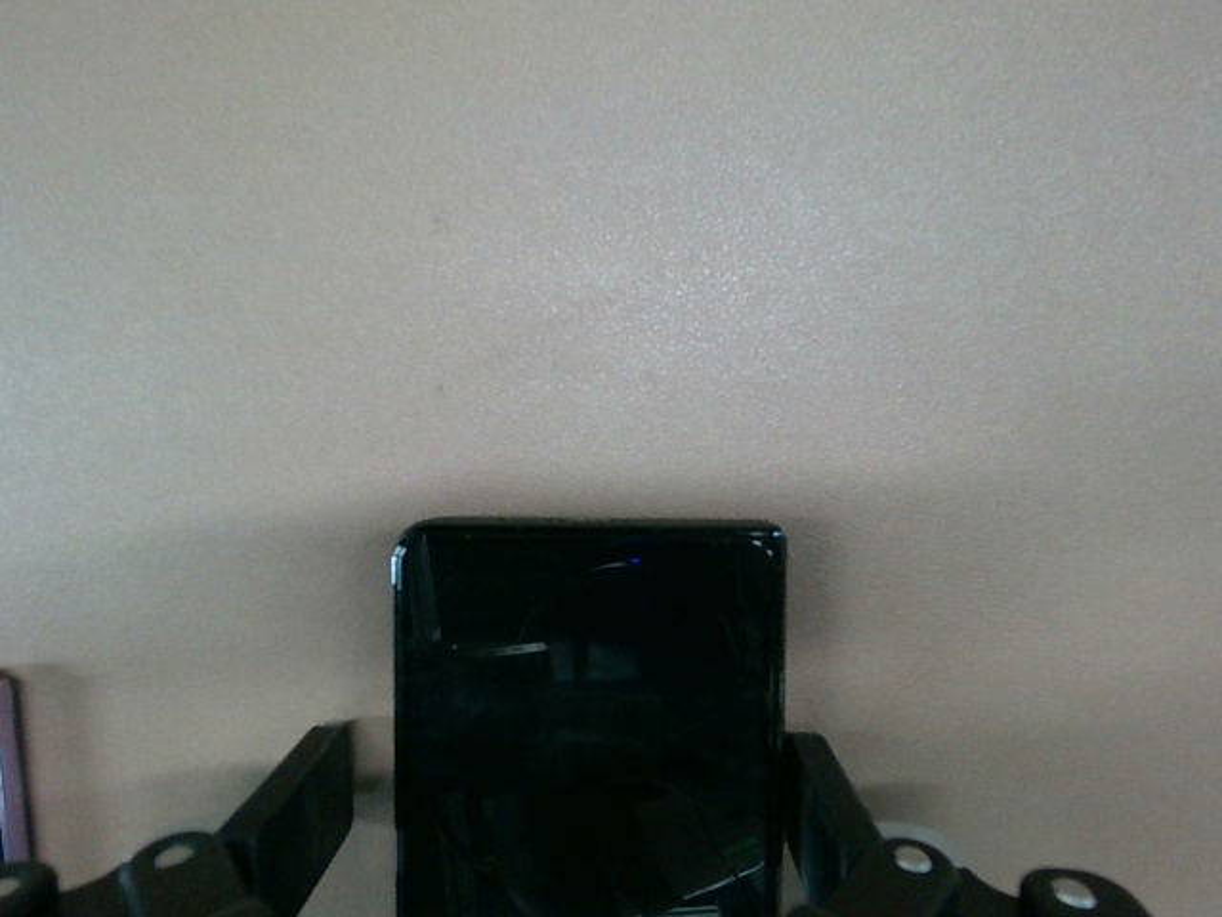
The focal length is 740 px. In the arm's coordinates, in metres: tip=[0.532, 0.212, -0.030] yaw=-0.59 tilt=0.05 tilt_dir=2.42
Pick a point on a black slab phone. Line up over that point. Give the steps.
Black slab phone: at (594, 688)
Where the gripper would land: (570, 746)
Gap right in the image ≈ 0.009 m
Gap up in the image ≈ 0.025 m
Image right, in the arm's axes = (cos(yaw), sin(yaw)) = (cos(-0.59), sin(-0.59)) = (0.831, -0.556)
Image up, in the arm's axes = (-sin(yaw), cos(yaw)) = (0.556, 0.831)
Move = gap right * image right + gap up * image up = 0.009 * (0.831, -0.556) + 0.025 * (0.556, 0.831) = (0.021, 0.016) m
Target = tip + move = (0.532, 0.212) + (0.021, 0.016) = (0.553, 0.228) m
Length of the move = sqrt(0.021^2 + 0.016^2) = 0.026 m
Lined up already (within 0.02 m)? 0.026 >= 0.02, so no
